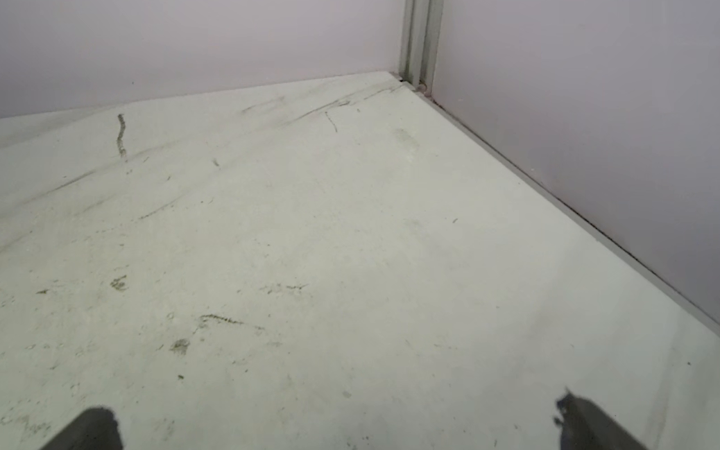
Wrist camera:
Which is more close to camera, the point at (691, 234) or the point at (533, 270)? The point at (533, 270)
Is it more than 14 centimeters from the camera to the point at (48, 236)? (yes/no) Yes
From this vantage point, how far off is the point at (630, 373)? Approx. 24.0 centimeters
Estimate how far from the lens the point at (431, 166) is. Approx. 36.4 centimeters
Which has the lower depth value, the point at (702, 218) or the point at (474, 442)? The point at (474, 442)
